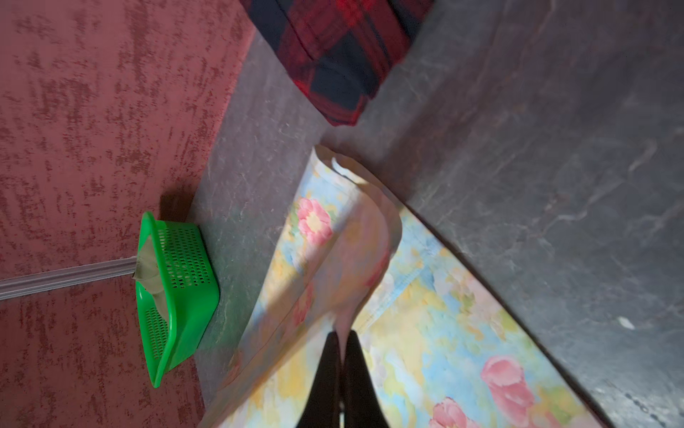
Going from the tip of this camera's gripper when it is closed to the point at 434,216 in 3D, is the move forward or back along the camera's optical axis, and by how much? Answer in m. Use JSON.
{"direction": "forward", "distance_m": 0.093}

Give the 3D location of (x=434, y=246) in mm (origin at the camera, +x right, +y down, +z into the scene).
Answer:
(74, 28, 183)

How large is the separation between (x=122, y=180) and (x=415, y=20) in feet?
1.93

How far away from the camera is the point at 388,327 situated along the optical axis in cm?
21.3

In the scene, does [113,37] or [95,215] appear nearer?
[113,37]

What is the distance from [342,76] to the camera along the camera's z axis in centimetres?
18.1

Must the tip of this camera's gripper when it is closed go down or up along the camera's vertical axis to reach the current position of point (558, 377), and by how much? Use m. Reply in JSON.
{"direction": "down", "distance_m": 0.042}

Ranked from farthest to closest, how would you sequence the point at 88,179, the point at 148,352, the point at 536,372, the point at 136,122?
1. the point at 148,352
2. the point at 88,179
3. the point at 136,122
4. the point at 536,372

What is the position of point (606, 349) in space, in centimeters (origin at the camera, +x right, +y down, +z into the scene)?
(14.3, 7.1, 12.8)

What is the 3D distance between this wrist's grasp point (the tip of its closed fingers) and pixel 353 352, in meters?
0.01

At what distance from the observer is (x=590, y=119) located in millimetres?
126

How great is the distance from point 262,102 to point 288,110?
67 mm

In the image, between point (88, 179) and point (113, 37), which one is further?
point (88, 179)

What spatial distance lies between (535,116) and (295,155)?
23.2cm

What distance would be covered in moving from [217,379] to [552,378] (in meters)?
0.64

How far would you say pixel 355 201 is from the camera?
209 millimetres

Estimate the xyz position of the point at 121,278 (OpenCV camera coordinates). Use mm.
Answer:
(-643, 197, 715)

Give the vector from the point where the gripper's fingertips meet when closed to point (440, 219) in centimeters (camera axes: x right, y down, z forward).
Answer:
(8.0, -4.2, 9.0)

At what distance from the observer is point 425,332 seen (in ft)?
0.62

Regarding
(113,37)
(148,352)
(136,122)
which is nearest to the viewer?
(113,37)

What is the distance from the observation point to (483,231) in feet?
0.54

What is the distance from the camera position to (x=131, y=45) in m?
0.32

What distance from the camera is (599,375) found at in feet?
0.43

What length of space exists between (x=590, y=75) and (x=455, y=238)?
111 millimetres

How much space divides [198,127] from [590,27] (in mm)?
529

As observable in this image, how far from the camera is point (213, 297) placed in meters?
0.49

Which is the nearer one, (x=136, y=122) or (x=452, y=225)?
(x=452, y=225)
